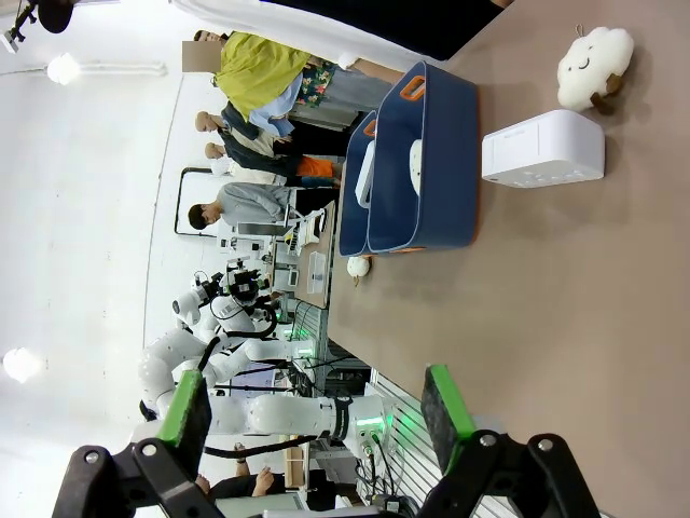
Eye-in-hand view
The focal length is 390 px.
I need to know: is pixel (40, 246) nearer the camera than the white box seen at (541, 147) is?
No
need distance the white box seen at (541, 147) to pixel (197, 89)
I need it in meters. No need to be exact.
5.56 m
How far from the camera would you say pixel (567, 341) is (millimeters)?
339 mm
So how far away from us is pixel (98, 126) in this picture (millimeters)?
4290 mm
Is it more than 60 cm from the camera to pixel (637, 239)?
No
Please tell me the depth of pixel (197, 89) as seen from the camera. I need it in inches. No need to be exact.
189 in
